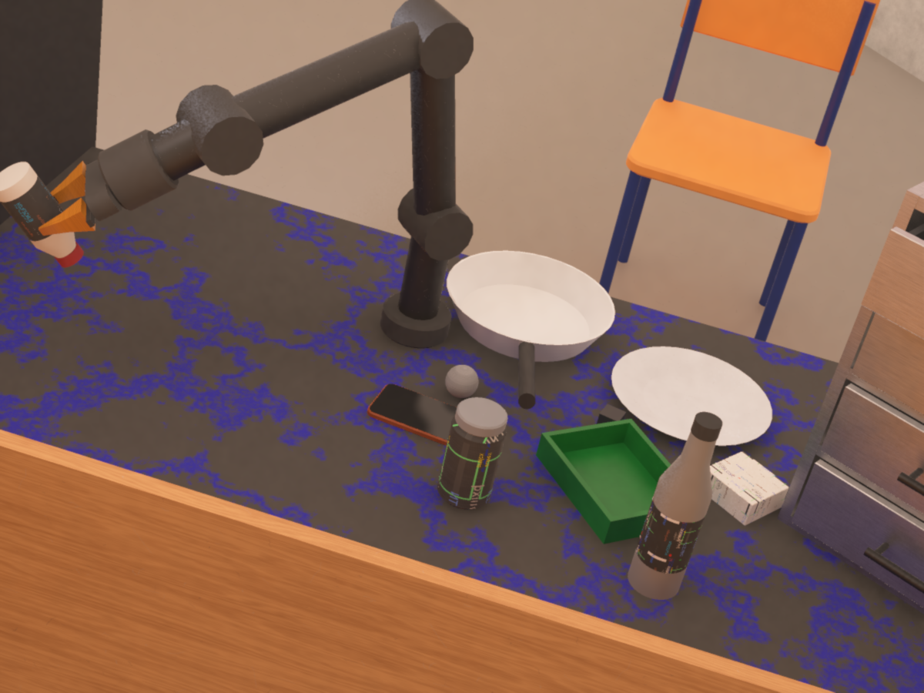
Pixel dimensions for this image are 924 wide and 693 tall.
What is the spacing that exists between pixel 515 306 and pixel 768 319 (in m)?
1.397

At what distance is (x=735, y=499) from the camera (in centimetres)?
177.9

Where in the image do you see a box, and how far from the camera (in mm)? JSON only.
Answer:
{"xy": [746, 488], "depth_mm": 1786}

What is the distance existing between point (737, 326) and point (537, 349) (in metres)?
1.782

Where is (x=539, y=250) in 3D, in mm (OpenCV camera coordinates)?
(200, -248, 3781)

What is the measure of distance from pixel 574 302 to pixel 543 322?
0.248ft

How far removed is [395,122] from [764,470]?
262.2 cm

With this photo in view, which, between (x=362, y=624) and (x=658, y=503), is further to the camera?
(x=658, y=503)

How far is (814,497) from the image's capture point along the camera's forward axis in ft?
5.710

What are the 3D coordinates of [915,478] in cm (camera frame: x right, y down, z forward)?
(50.0, 14.6, 161.6)

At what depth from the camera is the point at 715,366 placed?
80.25 inches

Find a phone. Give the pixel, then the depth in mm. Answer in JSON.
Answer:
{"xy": [413, 413], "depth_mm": 1831}

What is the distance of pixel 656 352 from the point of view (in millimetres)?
2037

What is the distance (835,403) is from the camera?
5.556ft

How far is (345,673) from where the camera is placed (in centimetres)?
132.8

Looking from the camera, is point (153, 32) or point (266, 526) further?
point (153, 32)

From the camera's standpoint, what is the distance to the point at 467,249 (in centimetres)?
371.6

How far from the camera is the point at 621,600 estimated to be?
162.7cm

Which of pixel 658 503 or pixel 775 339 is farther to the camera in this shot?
pixel 775 339
